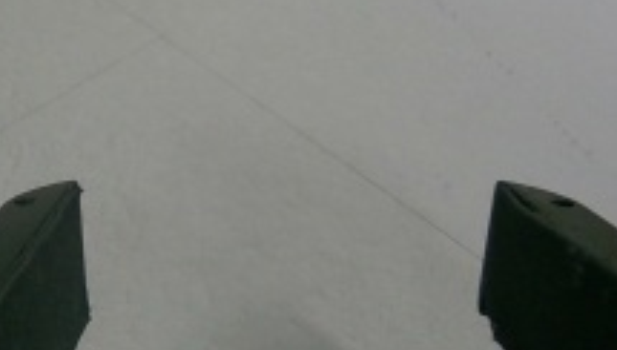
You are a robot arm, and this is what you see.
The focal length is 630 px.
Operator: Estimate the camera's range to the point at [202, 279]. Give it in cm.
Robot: 13.9 cm
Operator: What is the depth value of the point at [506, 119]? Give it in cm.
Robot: 19.5 cm
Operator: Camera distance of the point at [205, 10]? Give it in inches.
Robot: 7.9 in
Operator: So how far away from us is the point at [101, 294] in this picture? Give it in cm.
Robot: 13.2 cm
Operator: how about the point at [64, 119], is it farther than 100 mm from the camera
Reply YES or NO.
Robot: YES
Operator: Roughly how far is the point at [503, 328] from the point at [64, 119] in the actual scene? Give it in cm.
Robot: 11.9 cm
